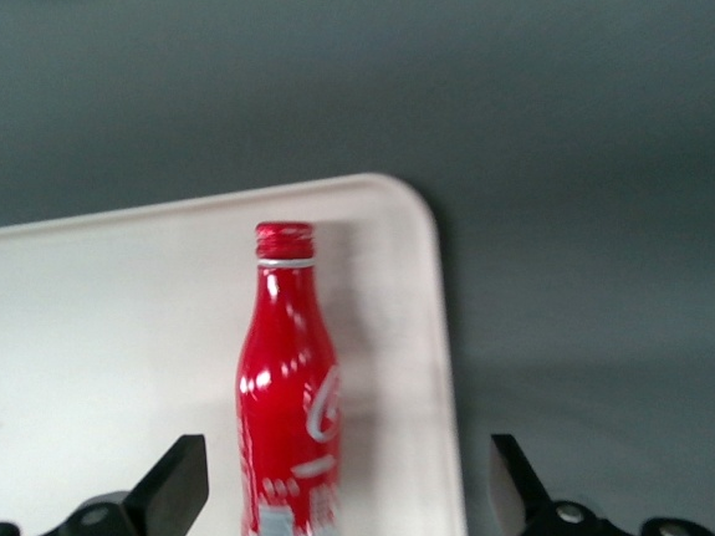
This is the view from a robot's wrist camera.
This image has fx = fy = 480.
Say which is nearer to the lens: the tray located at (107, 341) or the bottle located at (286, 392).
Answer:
bottle
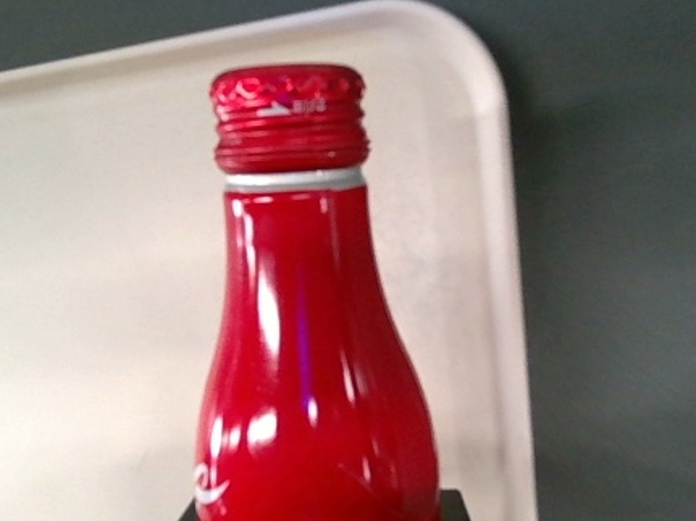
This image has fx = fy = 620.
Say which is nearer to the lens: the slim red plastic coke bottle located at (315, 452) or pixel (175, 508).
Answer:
slim red plastic coke bottle located at (315, 452)
